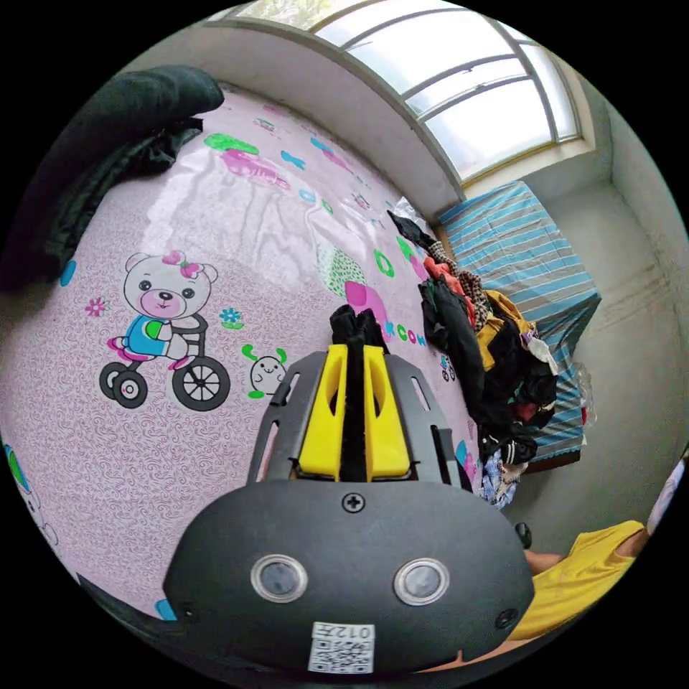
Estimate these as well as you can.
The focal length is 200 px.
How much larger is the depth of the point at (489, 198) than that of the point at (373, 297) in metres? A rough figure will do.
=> In this image, the point at (489, 198) is behind the point at (373, 297) by roughly 0.79 m.
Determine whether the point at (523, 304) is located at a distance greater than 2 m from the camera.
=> nope
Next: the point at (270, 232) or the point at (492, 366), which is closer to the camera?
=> The point at (270, 232) and the point at (492, 366) differ in depth, and the closer of them is the point at (270, 232).
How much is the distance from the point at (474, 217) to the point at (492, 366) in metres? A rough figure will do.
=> The Euclidean distance from the point at (474, 217) to the point at (492, 366) measures 1.50 m.
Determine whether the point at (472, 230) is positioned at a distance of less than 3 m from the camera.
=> yep
